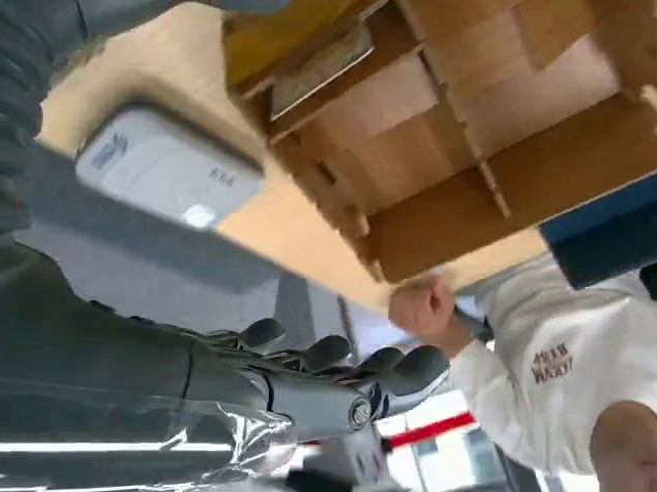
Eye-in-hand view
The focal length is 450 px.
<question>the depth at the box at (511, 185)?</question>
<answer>It's roughly 30 cm from the lens.</answer>
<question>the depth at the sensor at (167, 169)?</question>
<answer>It's roughly 33 cm from the lens.</answer>
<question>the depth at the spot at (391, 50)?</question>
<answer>It's roughly 23 cm from the lens.</answer>
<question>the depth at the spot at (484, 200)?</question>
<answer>It's roughly 30 cm from the lens.</answer>
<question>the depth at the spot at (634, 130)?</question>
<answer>It's roughly 27 cm from the lens.</answer>
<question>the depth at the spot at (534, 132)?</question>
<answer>It's roughly 30 cm from the lens.</answer>
